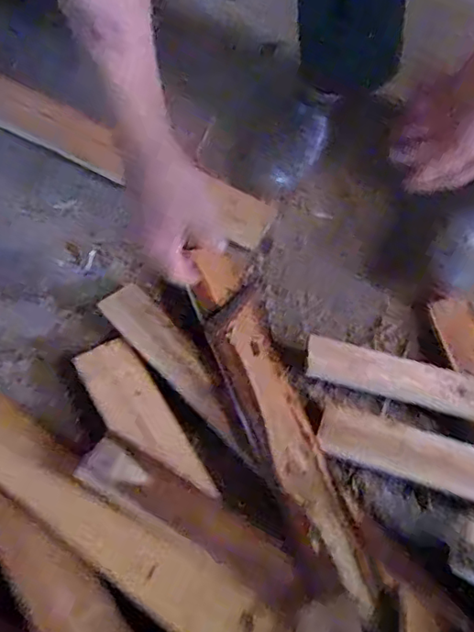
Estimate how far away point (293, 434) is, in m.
0.566
